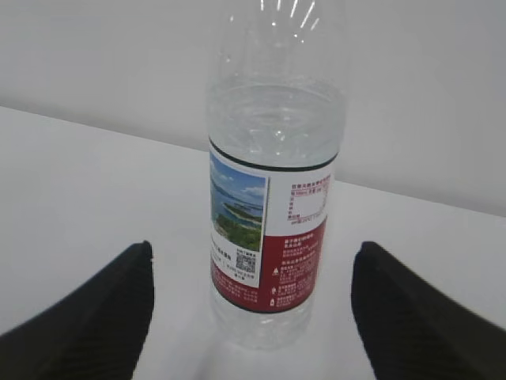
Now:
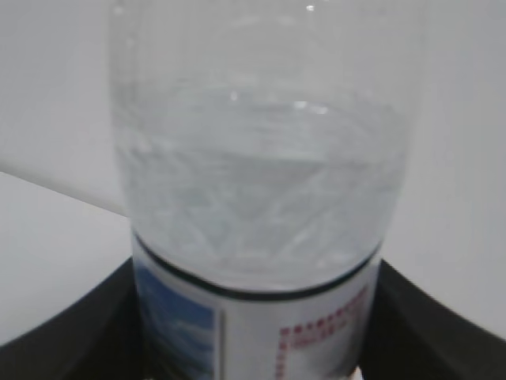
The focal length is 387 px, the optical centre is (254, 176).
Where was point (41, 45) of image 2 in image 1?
out of view
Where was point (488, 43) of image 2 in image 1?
out of view
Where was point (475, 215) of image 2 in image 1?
[481, 53]
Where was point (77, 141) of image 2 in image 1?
out of view
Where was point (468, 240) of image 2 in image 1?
[470, 88]
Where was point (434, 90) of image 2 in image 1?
out of view
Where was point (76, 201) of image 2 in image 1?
[1, 106]
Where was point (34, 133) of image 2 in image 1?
out of view
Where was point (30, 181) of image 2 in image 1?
out of view
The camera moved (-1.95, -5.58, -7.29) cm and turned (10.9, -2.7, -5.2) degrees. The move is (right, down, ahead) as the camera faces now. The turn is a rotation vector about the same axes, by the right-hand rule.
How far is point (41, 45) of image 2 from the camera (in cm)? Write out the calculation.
Same point in image 1: out of view, so can't triangulate
Depth: about 49.9 cm
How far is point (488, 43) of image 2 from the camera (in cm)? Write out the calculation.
Same point in image 1: out of view, so can't triangulate
Depth: about 31.6 cm
